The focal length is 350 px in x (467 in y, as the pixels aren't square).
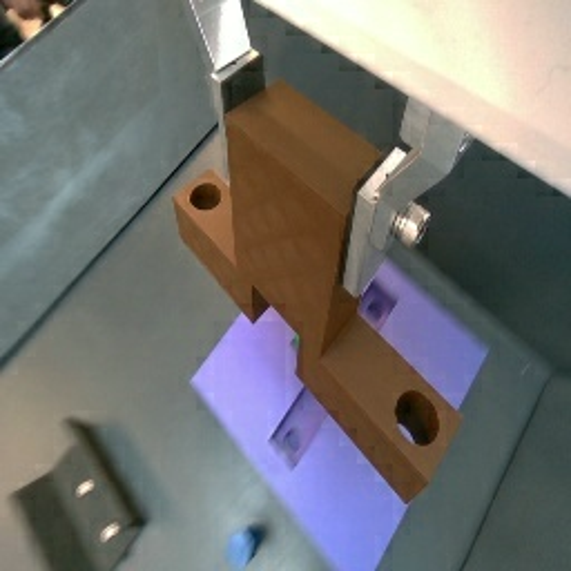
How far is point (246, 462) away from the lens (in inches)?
15.99

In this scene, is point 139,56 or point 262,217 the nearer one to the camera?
point 262,217

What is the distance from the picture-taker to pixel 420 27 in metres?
0.066

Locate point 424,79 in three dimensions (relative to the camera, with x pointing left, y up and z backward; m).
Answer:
(-0.029, 0.031, -0.069)

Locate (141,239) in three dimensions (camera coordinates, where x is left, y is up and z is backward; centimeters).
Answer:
(20.4, 5.0, -51.5)

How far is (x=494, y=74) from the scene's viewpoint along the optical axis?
0.061m

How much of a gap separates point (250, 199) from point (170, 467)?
0.345 m

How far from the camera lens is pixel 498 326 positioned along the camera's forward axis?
43.5cm

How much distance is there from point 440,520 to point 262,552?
0.638ft

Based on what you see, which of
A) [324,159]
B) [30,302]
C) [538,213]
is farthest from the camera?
[30,302]

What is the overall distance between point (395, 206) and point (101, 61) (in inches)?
20.91

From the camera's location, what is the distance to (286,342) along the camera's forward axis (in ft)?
1.289

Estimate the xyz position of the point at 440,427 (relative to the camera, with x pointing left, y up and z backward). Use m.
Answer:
(-0.071, -0.047, -0.153)

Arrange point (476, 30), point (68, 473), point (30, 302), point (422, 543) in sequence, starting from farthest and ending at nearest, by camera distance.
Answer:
point (30, 302), point (68, 473), point (422, 543), point (476, 30)

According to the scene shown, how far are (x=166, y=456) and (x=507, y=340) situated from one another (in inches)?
17.00

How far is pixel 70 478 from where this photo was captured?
16.11 inches

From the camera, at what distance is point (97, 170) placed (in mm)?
499

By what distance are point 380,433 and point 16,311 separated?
511mm

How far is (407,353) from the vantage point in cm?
37.8

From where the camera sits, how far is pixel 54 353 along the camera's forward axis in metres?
0.469

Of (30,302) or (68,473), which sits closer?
(68,473)

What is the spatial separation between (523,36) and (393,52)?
0.023m

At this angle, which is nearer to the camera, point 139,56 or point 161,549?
point 161,549
